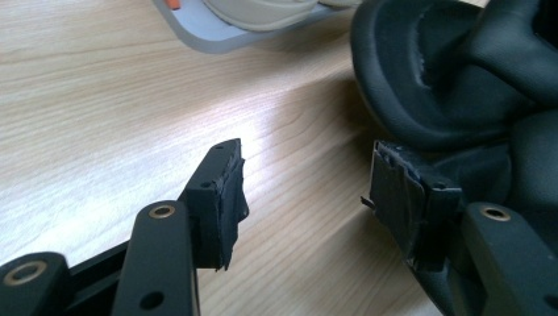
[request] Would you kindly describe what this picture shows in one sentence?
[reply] The picture shows two black gripper jaws over a light wood-grain surface, with a smooth, curved black object on the right and part of a grey-edged item with something beige at the top.
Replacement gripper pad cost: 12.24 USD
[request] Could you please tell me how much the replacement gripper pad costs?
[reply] The replacement gripper pad costs 12.24 USD.
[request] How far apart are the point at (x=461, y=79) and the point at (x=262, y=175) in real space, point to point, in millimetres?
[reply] 132 mm
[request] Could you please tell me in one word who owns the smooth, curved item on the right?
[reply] Unknown
